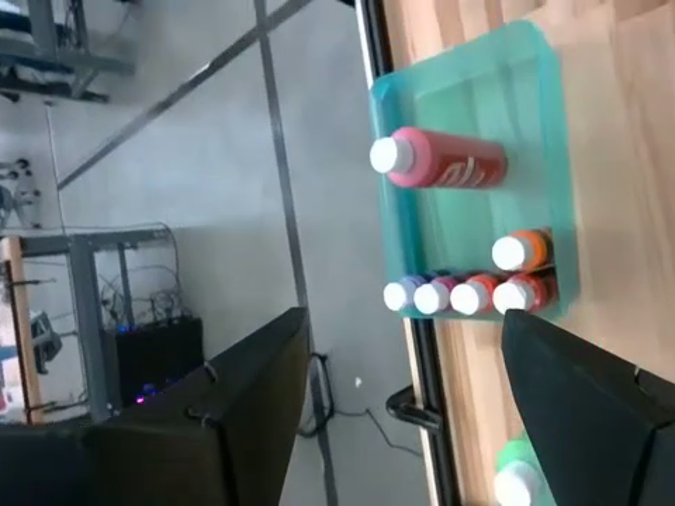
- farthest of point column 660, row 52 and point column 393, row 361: Point column 393, row 361
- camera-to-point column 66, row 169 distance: 4303 millimeters
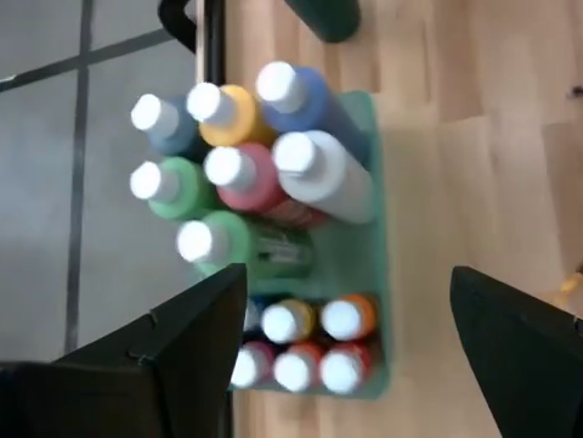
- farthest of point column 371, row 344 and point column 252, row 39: Point column 252, row 39
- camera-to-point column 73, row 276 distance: 1724 millimeters
